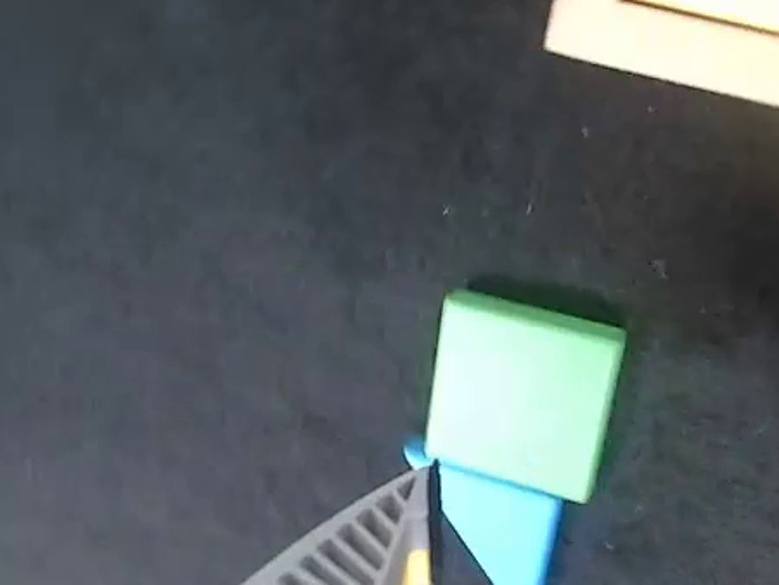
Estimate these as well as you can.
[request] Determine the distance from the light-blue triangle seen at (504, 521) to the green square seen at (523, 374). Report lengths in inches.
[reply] 1.3 inches
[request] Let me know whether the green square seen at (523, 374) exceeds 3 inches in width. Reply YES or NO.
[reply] NO
